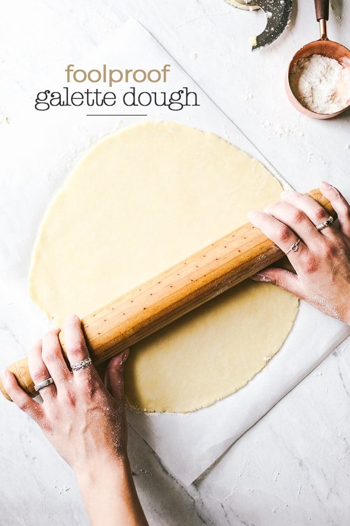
Input: I'm wondering whether the pale yellow dough at (152,234) is less wide than 30 inches. Return a boolean.
Output: True
